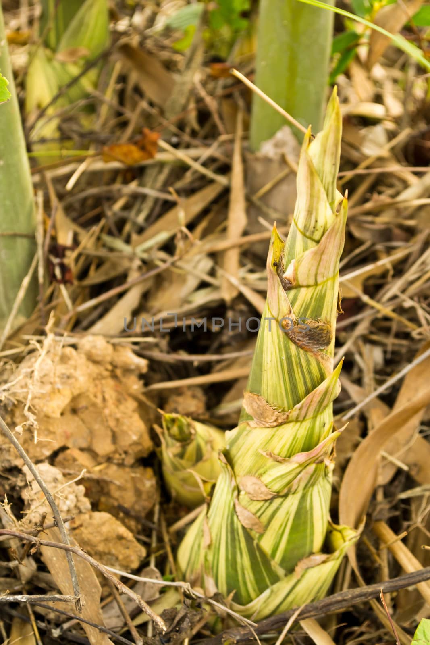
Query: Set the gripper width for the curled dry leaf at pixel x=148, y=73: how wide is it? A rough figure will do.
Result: 1 inch
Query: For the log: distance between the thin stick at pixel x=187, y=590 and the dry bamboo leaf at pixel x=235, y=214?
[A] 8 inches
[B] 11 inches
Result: B
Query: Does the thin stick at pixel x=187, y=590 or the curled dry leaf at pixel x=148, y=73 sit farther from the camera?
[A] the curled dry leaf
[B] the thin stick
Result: A
